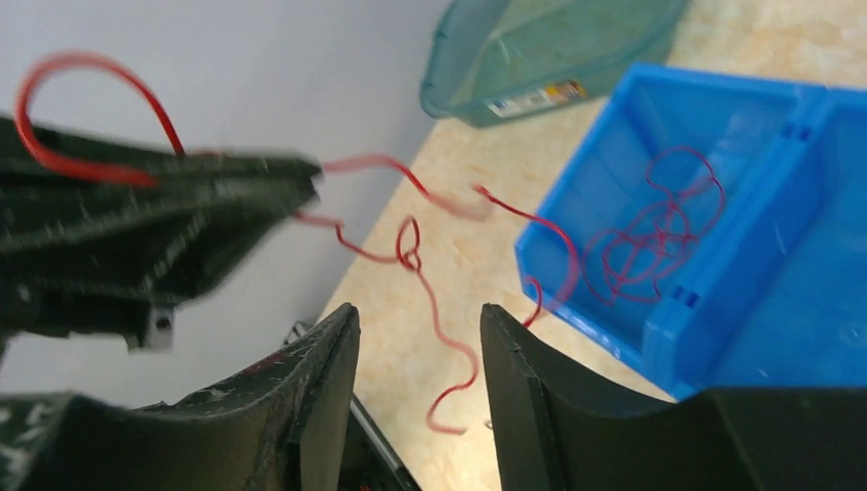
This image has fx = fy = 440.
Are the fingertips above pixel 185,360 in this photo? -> Yes.
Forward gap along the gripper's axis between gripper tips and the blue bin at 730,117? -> 0.243 metres.
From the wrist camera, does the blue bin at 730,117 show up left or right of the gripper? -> Right.
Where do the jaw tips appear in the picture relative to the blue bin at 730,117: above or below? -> Below.
